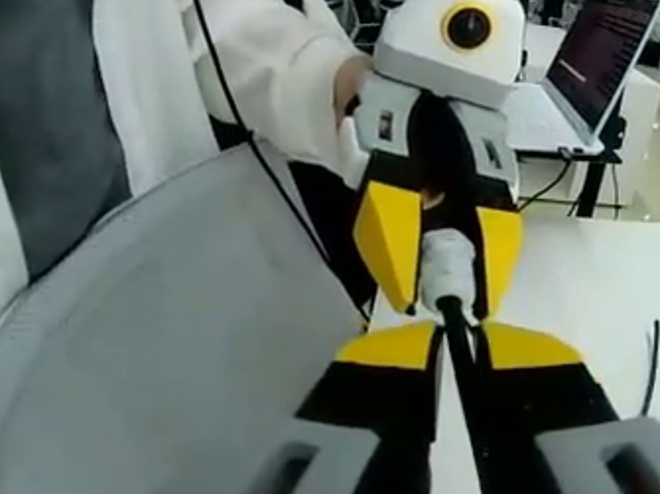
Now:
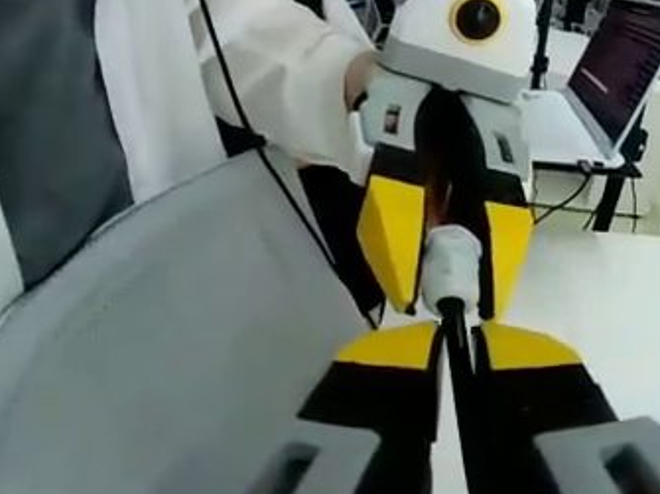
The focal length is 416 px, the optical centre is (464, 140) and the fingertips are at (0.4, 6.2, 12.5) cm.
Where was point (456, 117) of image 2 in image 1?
[445, 122]
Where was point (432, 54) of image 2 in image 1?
[423, 61]
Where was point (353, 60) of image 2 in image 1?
[343, 64]
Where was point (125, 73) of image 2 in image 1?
[122, 70]
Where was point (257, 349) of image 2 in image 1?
[254, 341]
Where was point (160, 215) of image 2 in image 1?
[157, 207]
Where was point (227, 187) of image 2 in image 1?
[221, 181]
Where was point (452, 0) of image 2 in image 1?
[443, 10]
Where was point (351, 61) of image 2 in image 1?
[341, 66]
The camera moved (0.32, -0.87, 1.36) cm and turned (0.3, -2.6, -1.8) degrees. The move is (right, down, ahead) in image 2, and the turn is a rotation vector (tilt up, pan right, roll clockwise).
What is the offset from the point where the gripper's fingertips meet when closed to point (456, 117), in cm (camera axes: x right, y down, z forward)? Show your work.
In image 1: (445, 122)
Lens distortion: small
Without the rotation = (445, 122) rotated by (-0.3, 2.6, 1.8) degrees = (464, 124)
Shift in x = 464 - 456 = 8 px, too small to triangulate
Depth by eye ≈ 22.3 cm
Right of the camera = (x - centre x) * depth / focal length = (456 - 464) * 22.3 / 416 = -0.4 cm
Down from the camera = (y - centre y) * depth / focal length = (117 - 140) * 22.3 / 416 = -1.2 cm
From the fingertips = (right, down, depth) - fingertips = (-0.4, -1.2, 22.3) - (0.4, 6.2, 12.5) = (-0.8, -7.4, 9.8) cm
Between the fingers? no
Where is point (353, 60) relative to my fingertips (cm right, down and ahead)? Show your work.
In image 1: (343, 64)
Lens distortion: too large to triangulate
Depth by eye ≈ 30.8 cm
Right of the camera ≈ -8.6 cm
Down from the camera ≈ -6.2 cm
From the fingertips = (right, down, depth) - fingertips = (-8.6, -6.2, 30.8) - (0.4, 6.2, 12.5) = (-9.0, -12.4, 18.3) cm
Between the fingers? no
